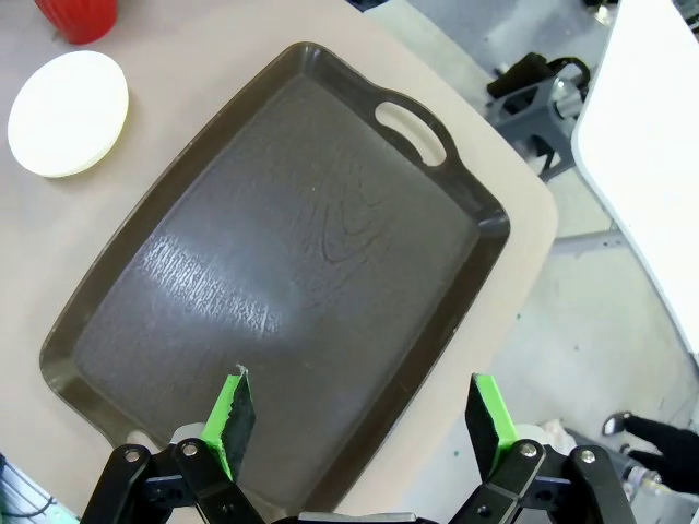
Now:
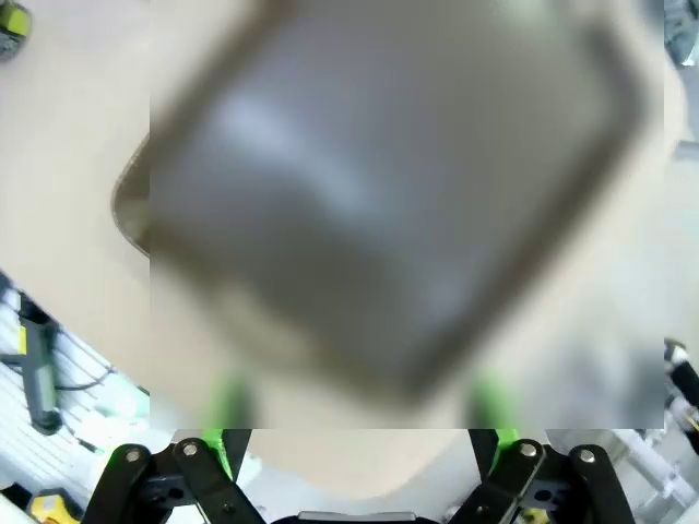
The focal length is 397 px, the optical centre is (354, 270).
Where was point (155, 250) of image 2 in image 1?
[75, 401]
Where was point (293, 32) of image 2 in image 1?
[173, 217]
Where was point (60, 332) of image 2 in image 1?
[6, 464]
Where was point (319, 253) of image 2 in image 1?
[208, 404]
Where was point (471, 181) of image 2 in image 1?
[333, 331]
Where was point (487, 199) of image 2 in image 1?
[351, 344]
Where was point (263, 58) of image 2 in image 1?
[151, 241]
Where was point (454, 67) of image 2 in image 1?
[310, 234]
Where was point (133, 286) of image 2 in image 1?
[62, 429]
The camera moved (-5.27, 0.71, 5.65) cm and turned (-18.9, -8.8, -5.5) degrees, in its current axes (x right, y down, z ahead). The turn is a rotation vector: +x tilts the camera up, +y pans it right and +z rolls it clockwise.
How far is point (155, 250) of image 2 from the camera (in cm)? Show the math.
Same point in image 1: (75, 401)
Lens distortion: too large to triangulate
Depth ≈ 24.6 cm
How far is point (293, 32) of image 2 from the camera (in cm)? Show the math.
Same point in image 1: (173, 217)
Lens distortion: too large to triangulate
Depth ≈ 23.6 cm
